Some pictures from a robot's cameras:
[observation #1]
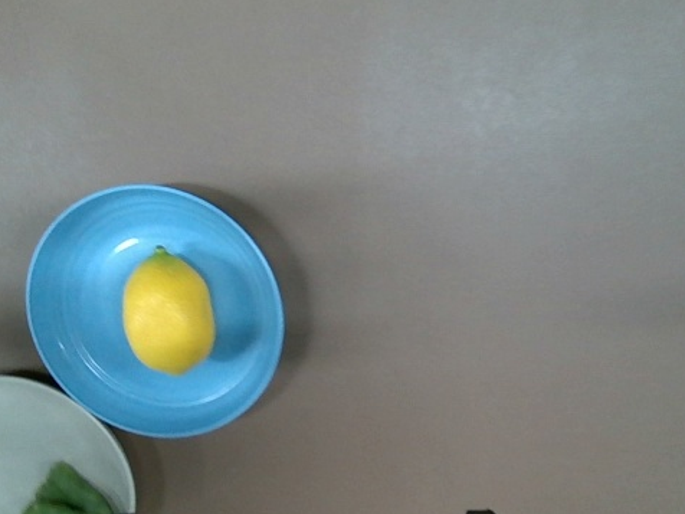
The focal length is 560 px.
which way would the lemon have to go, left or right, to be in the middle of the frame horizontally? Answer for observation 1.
Right
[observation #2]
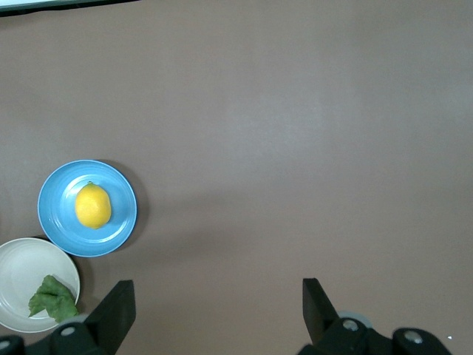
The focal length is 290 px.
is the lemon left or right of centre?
Left
